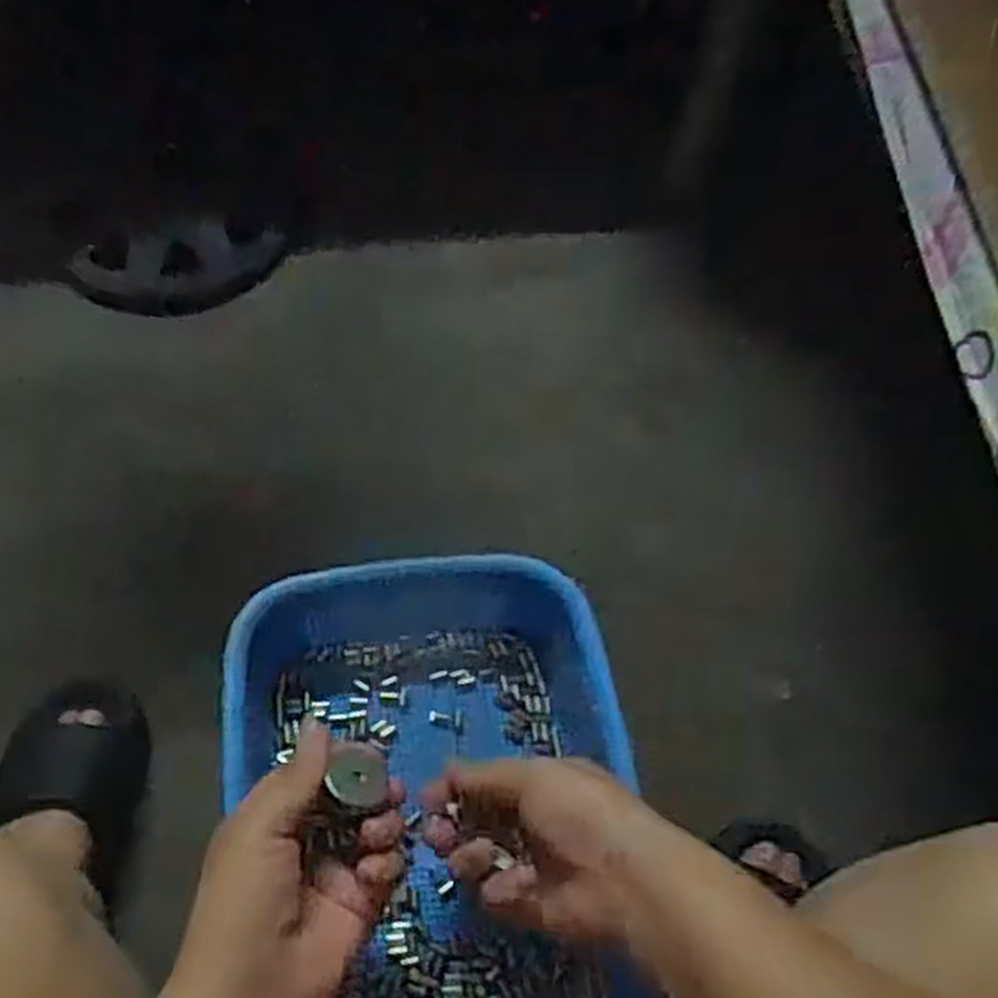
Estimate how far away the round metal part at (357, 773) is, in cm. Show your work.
Opposite edges: (353, 742), (353, 812)
True size ≈ 3.1 cm
Apparent size = 812 - 742 = 70 px
Focal length ≈ 1000 px
Depth = focal length · true size / apparent size = 1000 · 3.1 / 70 = 44.3 cm
